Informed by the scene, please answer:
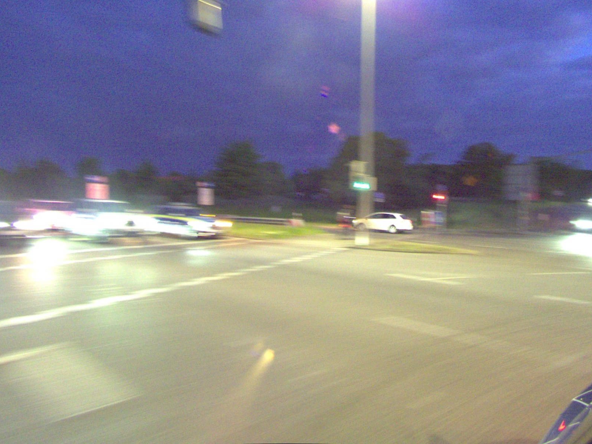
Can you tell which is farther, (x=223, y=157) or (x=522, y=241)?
(x=223, y=157)

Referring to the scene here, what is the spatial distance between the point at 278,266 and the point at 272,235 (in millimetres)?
8569

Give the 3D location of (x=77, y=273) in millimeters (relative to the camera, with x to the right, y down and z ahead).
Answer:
(-4452, 1024, 7423)

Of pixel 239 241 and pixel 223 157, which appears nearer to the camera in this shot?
pixel 239 241

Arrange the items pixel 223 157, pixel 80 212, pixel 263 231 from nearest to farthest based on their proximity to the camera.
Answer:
pixel 80 212 < pixel 263 231 < pixel 223 157

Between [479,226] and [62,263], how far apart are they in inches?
1352

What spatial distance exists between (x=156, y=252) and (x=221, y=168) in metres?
35.6

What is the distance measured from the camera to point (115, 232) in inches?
534

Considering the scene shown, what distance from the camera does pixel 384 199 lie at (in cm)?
4640

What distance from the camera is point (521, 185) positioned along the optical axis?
104ft

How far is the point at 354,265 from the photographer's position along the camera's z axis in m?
10.1

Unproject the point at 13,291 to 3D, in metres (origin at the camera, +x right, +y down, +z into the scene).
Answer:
(-4.45, 1.06, 5.71)

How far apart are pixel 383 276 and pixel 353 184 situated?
756 centimetres

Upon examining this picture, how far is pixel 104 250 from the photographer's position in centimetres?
1143

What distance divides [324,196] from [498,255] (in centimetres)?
4082

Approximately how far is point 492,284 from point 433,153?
45934mm

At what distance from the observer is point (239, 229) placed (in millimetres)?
19545

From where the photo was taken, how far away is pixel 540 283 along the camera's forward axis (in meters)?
8.23

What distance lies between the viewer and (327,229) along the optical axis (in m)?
26.5

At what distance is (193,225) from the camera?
1618 centimetres

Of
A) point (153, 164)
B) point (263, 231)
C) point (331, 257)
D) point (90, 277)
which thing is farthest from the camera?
point (153, 164)

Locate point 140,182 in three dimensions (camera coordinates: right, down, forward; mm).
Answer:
(-26211, -6336, 61337)

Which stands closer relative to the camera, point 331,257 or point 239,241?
point 331,257
